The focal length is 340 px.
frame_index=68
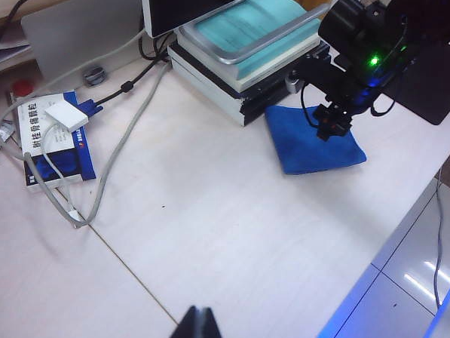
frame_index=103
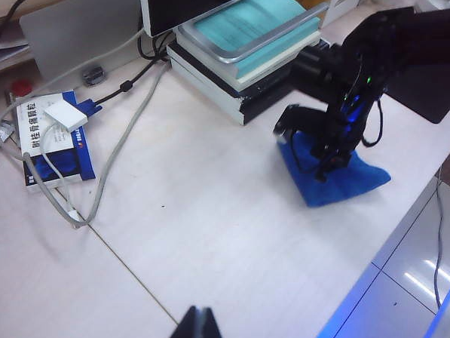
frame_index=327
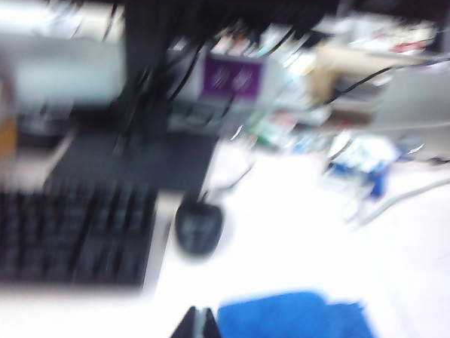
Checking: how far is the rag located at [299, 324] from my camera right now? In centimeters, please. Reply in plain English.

Looks like 27.1 centimeters.

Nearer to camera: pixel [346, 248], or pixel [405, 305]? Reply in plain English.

It's pixel [405, 305].

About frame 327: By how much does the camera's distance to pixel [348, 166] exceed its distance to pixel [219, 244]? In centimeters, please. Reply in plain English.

15.1 centimeters farther.

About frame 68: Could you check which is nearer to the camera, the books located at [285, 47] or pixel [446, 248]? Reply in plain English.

The books located at [285, 47] is closer to the camera.

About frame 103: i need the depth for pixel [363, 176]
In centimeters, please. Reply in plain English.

I'd say 58.5 centimeters.

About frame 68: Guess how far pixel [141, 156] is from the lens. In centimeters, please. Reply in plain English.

Maybe 60.3 centimeters.

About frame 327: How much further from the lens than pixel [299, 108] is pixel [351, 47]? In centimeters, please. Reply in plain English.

Roughly 14.6 centimeters farther from the camera.

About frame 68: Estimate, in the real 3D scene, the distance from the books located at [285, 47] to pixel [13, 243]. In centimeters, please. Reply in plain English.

Roughly 58.2 centimeters.

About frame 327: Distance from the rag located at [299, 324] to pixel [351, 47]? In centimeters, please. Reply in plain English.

That's roughly 76.0 centimeters.

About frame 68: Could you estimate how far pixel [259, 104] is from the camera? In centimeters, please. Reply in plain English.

Around 66.4 centimeters.

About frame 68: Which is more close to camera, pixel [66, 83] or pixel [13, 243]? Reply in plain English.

Pixel [13, 243].

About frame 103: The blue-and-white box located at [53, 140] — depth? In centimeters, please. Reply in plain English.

It's about 57.6 centimeters away.

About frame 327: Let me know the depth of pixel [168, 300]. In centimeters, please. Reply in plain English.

35.6 centimeters or so.

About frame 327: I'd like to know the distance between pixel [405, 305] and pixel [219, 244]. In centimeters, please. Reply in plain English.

Around 22.3 centimeters.

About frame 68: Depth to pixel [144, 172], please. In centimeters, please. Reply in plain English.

It's roughly 58.5 centimeters from the lens.

